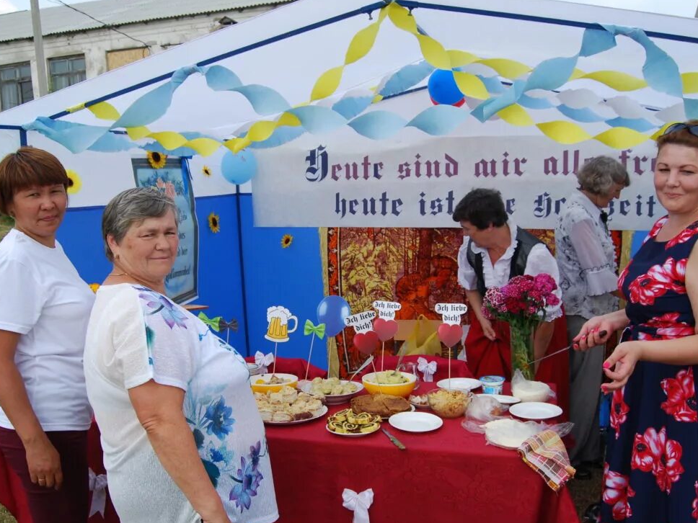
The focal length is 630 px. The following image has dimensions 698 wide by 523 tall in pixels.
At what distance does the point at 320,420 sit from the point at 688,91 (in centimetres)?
190

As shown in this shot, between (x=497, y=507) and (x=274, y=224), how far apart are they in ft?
10.8

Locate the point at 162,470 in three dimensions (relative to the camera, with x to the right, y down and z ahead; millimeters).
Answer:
(-443, 496, 1478)

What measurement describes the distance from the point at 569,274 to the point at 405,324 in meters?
1.24

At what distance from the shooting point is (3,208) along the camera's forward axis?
1.95 metres

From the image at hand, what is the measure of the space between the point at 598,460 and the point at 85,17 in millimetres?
21269

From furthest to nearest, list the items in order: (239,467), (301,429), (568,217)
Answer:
(568,217) → (301,429) → (239,467)

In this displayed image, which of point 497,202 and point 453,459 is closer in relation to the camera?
point 453,459

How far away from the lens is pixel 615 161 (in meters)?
3.69

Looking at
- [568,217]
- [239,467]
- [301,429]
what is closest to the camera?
[239,467]

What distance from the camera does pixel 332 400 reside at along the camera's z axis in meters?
2.59

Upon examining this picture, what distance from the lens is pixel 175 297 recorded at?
4131 mm

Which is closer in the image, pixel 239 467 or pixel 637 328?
pixel 239 467

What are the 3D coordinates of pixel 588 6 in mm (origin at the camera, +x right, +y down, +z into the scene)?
(927, -988, 2435)

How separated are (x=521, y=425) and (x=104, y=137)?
2.46 m

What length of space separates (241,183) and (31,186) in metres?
2.87

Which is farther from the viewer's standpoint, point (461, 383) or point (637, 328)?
point (461, 383)

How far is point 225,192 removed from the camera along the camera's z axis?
16.1 feet

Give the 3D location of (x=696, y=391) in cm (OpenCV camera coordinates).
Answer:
(99, 37, 178)

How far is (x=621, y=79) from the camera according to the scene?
2612mm

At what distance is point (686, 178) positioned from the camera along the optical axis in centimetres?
179

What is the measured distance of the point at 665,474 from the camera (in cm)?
180

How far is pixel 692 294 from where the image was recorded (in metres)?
1.73
